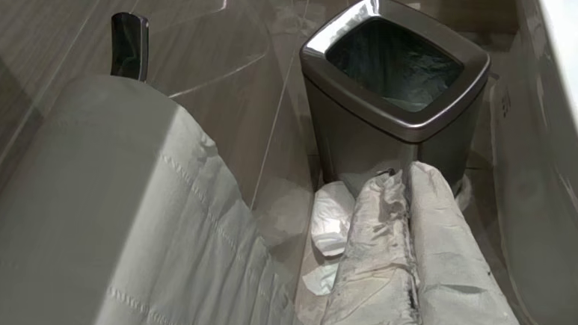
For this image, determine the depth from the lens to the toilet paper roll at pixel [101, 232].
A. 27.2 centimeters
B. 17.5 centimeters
B
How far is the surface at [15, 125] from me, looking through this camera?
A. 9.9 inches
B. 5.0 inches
A
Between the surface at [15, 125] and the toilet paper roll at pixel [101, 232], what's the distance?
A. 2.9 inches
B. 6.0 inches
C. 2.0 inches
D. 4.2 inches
D
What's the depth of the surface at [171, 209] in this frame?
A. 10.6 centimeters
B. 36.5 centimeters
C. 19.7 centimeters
C
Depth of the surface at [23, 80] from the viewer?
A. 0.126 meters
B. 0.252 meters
B
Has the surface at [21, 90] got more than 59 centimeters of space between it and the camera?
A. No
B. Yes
A
